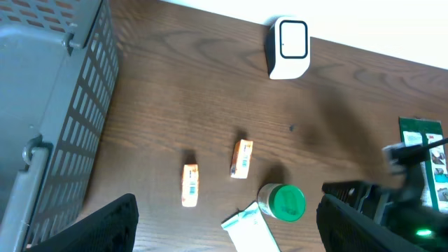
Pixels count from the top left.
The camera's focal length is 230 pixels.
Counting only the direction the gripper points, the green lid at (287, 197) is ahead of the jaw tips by 23.9cm.
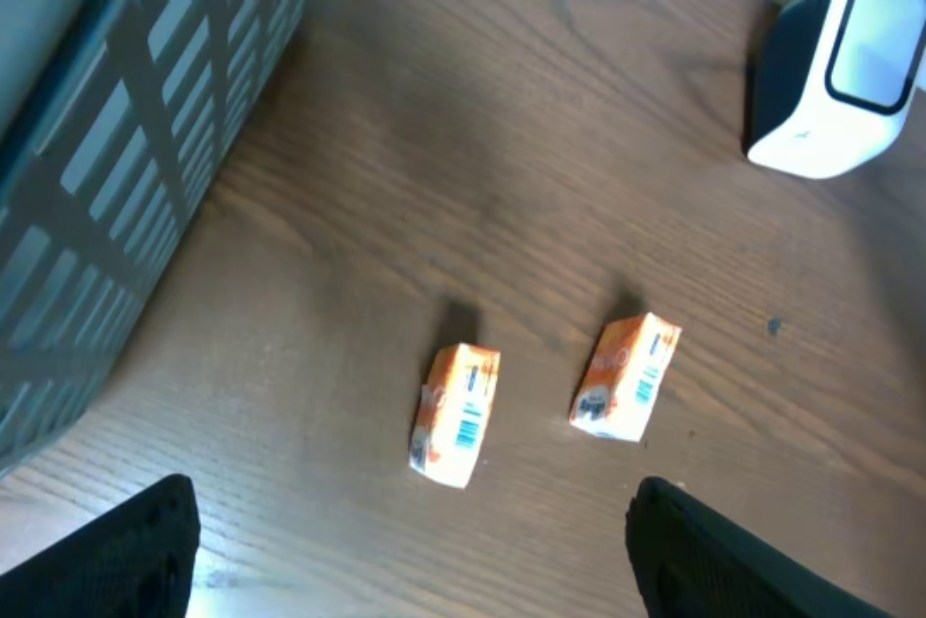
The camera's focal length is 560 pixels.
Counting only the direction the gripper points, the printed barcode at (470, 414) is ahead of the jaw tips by 17.3cm.
